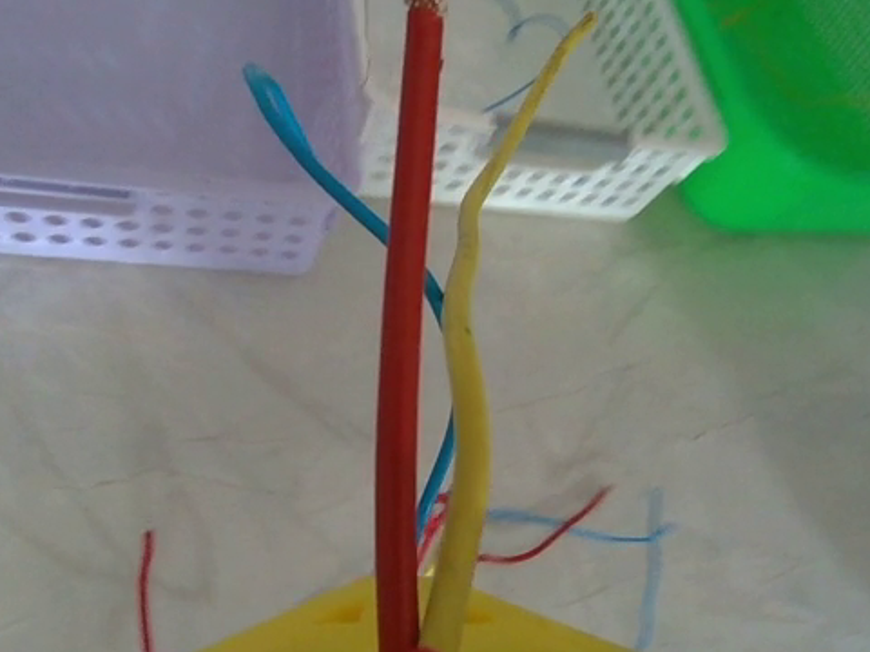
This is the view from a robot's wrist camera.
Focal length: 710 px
Q1. Must the jaws be moved left so they line up with the purple basket at (40, 98)? Return a boolean.
A1. True

Q2. by how far is the purple basket at (40, 98) above or below the gripper axis in the wrist cam image
Use a full sentence.
A2. Measured in the wrist cam image, the purple basket at (40, 98)'s vertical distance from the end effector's aim line is 2.6 centimeters up.

Q3. How much does the wrist need to advance for the fingertips to be even with the purple basket at (40, 98)? Use a full sentence.
A3. For the fingertips to be even with the purple basket at (40, 98), the arm must advance 32.7 centimeters.

